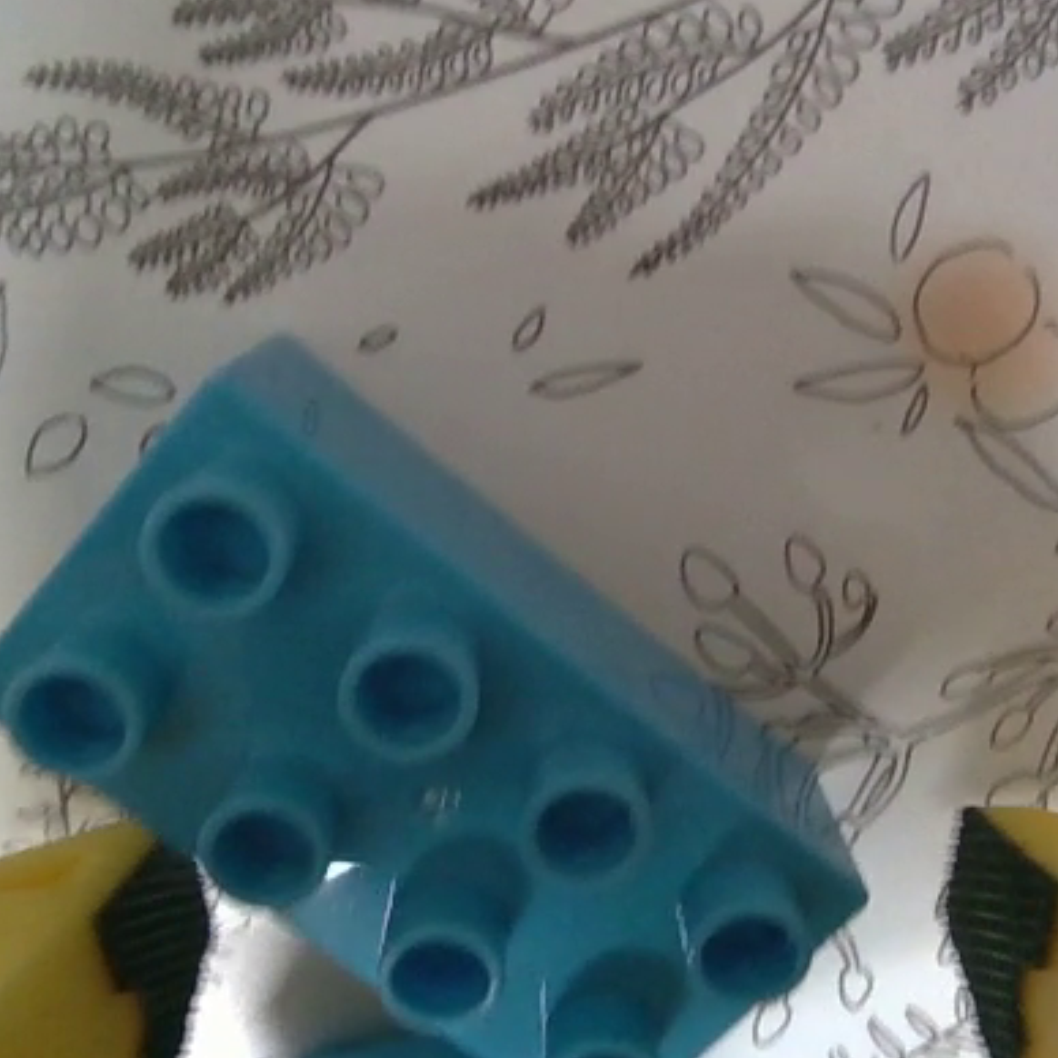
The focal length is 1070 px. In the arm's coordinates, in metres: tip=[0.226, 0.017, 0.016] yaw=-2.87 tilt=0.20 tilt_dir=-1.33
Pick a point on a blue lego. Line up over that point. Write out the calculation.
Blue lego: at (298, 650)
Where the gripper would land: (577, 862)
Error right in the image ≈ -0.020 m
Error up in the image ≈ 0.026 m
Image right, in the arm's axes = (cos(yaw), sin(yaw)) = (cos(-2.87), sin(-2.87)) = (-0.963, -0.268)
Image up, in the arm's axes = (-sin(yaw), cos(yaw)) = (0.268, -0.963)
Move = error right × image right + error up × image up = -0.020 × (-0.963, -0.268) + 0.026 × (0.268, -0.963) = (0.026, -0.020) m
New position = tip + move = (0.226, 0.017) + (0.026, -0.020) = (0.252, -0.003) m
Length of the move = √(0.026² + (-0.020)²) = 0.033 m
Lined up to begin with (within 0.02 m)? 0.033 ≥ 0.02, so no
